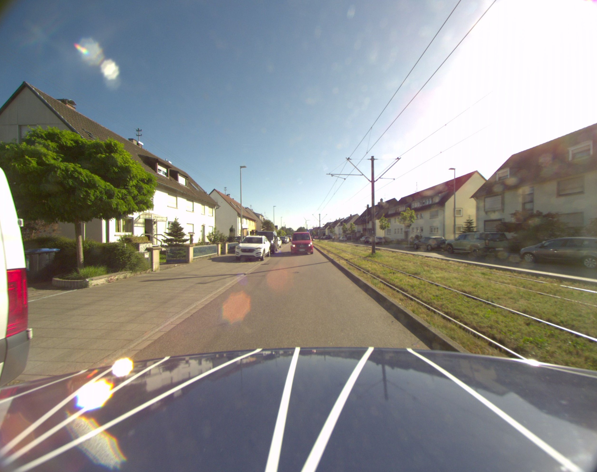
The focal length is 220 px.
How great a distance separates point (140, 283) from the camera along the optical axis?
24.8 feet

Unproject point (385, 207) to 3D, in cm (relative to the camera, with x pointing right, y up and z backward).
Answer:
(2563, 837, -6428)

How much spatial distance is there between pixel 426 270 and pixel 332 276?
4.26 metres

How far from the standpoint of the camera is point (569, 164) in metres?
19.0

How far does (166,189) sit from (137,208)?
1411 centimetres

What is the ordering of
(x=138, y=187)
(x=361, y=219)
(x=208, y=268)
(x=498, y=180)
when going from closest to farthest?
(x=138, y=187) < (x=208, y=268) < (x=498, y=180) < (x=361, y=219)

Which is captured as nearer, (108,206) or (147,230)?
(108,206)

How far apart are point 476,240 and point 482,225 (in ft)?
49.6

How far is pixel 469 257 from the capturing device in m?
16.3

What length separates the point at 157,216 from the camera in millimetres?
17203

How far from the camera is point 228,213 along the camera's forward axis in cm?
4268

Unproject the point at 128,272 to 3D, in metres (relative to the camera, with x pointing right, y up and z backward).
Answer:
(-6.12, -1.31, -7.78)

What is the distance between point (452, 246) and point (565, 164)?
12554mm

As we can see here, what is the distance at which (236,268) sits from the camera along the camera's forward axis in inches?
449

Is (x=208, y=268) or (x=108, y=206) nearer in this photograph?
(x=108, y=206)

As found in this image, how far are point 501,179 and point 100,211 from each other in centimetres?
3611

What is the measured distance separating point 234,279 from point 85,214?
5.08 m

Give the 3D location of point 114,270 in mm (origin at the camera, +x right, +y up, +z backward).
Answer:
(-6375, -1212, -7487)

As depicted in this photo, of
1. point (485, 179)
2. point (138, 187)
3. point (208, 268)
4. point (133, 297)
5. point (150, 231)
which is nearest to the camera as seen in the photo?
point (133, 297)

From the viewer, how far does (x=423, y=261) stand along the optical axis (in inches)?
488

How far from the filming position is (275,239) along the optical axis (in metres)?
20.0

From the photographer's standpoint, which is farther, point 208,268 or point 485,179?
point 485,179

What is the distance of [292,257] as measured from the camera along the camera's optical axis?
664 inches
